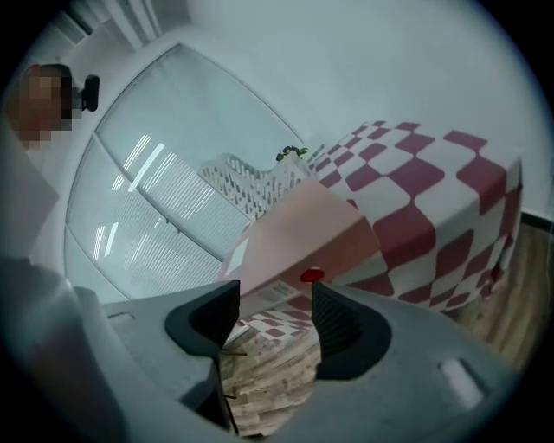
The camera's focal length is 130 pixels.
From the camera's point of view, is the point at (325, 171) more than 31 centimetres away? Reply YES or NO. YES
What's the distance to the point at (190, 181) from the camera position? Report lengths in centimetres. 77.8 centimetres
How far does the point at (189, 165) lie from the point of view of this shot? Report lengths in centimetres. 75.2 centimetres
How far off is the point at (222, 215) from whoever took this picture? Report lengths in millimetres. 877 millimetres
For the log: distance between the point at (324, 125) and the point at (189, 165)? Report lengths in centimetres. 100.0 centimetres
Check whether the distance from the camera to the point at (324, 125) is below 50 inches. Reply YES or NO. YES
